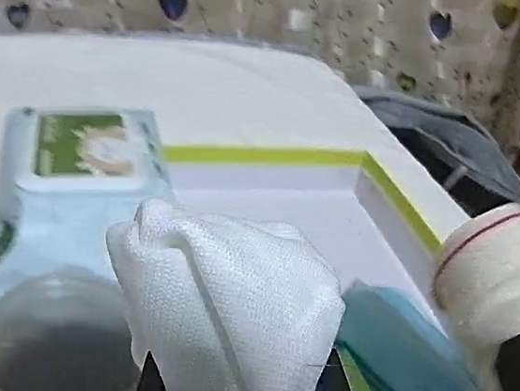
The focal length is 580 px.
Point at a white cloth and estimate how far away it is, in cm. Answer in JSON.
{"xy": [236, 306], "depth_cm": 9.3}
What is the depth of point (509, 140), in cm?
102.6
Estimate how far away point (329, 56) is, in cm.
90.2
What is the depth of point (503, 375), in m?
0.147
